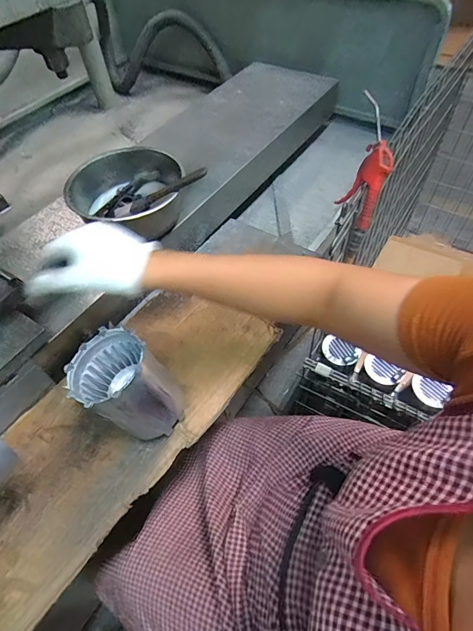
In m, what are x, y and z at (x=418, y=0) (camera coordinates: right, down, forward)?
(0.315, -0.545, 0.645)

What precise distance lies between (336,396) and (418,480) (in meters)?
0.645

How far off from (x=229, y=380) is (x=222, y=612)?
0.283 metres

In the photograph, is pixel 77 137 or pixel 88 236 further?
pixel 77 137

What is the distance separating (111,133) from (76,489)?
0.951 metres

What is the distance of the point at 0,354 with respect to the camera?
457mm

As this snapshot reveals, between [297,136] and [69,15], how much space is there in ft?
2.113

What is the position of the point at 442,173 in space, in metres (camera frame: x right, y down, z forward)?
(0.705, -0.487, 1.275)

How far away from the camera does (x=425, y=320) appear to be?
295 millimetres

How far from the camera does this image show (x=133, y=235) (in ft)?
1.433

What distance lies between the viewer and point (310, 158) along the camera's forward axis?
2.963 feet

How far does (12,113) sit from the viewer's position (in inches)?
43.04

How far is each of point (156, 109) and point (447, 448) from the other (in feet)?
3.806

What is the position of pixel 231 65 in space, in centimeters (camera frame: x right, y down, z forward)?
(-1.5, -70.9, 105.7)

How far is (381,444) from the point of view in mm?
534

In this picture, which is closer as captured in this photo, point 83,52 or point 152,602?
point 152,602

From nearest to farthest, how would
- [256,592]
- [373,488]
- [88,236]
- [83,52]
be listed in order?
[373,488] < [88,236] < [256,592] < [83,52]

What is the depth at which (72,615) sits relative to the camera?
37.02 inches

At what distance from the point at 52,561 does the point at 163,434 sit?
172 millimetres

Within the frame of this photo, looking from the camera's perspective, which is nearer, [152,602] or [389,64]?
[152,602]

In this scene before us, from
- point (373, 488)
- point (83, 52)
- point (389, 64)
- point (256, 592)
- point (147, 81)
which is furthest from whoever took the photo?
point (147, 81)

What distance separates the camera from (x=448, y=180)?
126.2 cm

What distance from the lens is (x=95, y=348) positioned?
0.447 m
